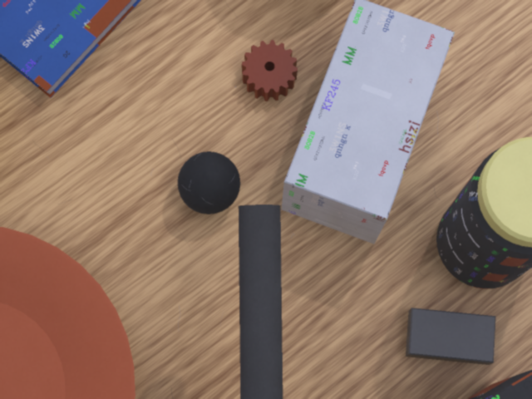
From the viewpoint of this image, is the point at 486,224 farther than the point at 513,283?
No

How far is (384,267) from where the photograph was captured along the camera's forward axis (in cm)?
70.7

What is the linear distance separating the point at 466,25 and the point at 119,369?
32.3 centimetres

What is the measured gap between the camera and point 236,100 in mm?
733

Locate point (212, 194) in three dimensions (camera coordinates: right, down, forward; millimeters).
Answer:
(-33, -3, 681)

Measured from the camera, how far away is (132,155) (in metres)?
0.723

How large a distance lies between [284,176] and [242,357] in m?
0.182

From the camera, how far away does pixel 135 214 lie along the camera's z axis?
2.342ft

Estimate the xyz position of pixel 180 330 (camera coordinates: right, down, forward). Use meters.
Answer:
(-0.054, 0.082, 0.697)

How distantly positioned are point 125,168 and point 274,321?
0.200 meters

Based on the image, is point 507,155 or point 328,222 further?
point 328,222

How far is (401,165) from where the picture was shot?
2.128ft

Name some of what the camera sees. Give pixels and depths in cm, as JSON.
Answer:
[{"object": "ball", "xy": [209, 183], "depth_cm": 67.9}, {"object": "gear", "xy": [265, 63], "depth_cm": 72.1}]

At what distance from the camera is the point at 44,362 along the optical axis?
2.254 feet

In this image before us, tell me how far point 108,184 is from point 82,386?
13.1 cm

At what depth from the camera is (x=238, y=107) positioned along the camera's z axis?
73.2 cm

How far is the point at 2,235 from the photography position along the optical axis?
691 millimetres

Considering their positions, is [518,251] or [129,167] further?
[129,167]
